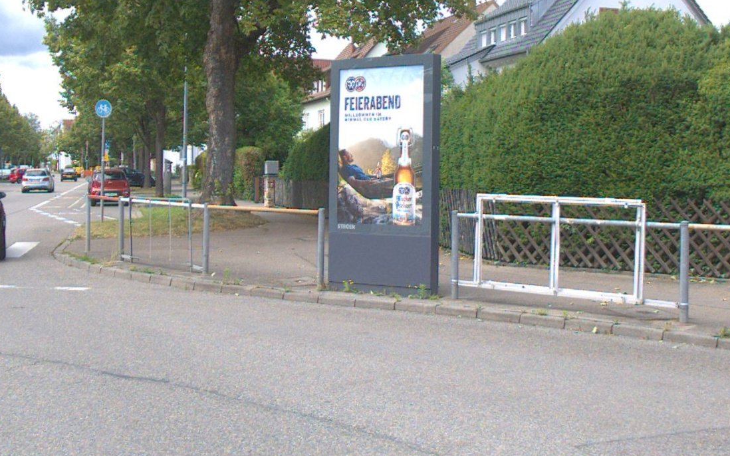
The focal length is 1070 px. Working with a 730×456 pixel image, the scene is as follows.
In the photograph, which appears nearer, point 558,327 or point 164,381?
point 164,381

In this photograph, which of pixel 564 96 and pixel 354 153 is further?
pixel 564 96

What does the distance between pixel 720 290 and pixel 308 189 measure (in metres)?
18.7

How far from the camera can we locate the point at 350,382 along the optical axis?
25.4 feet

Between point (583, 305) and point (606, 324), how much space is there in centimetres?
99

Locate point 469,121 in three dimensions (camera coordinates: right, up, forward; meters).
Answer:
(1.53, 1.50, 15.80)

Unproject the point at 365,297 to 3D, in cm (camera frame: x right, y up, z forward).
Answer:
(0, -73, 1187)

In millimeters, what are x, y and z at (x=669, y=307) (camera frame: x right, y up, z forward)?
(3052, -759, 10919)

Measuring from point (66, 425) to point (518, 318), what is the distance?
17.5ft

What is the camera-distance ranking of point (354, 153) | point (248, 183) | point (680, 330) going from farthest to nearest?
point (248, 183) > point (354, 153) > point (680, 330)

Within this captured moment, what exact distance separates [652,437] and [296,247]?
11.8 m

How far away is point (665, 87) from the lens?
13525 mm

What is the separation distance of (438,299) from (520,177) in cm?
353

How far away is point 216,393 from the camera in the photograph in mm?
7480

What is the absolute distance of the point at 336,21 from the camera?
1948 centimetres

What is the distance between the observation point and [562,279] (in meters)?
13.2

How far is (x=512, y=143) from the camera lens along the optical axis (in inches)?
572

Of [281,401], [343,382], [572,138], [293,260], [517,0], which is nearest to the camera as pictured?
[281,401]

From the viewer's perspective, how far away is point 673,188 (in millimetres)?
13674

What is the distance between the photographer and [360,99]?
1239 cm

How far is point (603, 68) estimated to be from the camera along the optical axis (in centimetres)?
1384

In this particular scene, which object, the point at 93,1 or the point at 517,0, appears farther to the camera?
the point at 517,0

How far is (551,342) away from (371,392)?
8.23 feet
